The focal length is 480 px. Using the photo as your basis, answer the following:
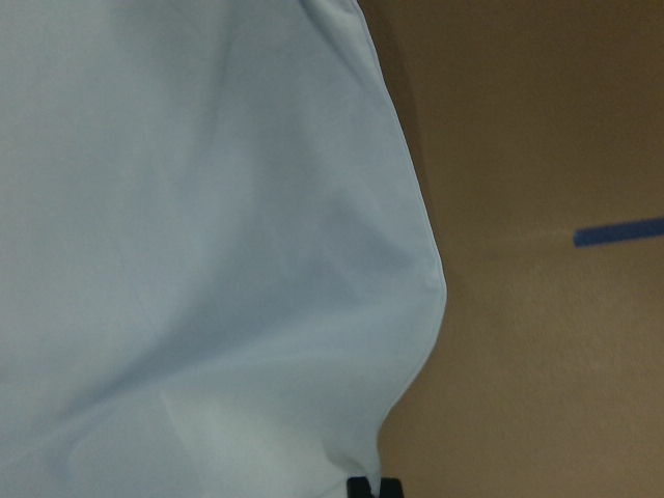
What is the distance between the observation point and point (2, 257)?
1.006 ft

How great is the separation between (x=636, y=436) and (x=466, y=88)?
22.5 cm

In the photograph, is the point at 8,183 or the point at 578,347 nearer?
the point at 578,347

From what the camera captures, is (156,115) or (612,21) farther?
(156,115)

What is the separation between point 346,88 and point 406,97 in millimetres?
32

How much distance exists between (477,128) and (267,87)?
11.5 cm

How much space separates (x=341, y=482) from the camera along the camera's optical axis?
22.3 cm

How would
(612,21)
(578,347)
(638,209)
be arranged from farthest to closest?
1. (578,347)
2. (638,209)
3. (612,21)

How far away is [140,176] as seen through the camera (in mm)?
288

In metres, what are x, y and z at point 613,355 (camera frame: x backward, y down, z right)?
(-0.270, 0.061, 0.158)

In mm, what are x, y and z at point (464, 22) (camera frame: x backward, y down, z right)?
(-238, -112, 65)

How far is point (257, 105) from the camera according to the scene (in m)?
0.266

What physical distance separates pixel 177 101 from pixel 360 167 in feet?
0.363

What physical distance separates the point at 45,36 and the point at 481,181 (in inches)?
10.28

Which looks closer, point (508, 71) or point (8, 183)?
point (508, 71)

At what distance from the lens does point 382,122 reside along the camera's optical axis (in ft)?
0.847

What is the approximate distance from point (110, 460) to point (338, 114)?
0.249 m

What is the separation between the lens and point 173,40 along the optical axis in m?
0.263

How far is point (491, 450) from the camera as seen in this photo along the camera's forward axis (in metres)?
0.301

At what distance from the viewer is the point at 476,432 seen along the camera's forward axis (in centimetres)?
29.9

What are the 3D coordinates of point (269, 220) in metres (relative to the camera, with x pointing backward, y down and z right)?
(-0.274, -0.015, -0.037)

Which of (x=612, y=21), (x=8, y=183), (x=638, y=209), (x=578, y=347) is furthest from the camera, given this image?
(x=8, y=183)

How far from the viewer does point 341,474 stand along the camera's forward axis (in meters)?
0.230
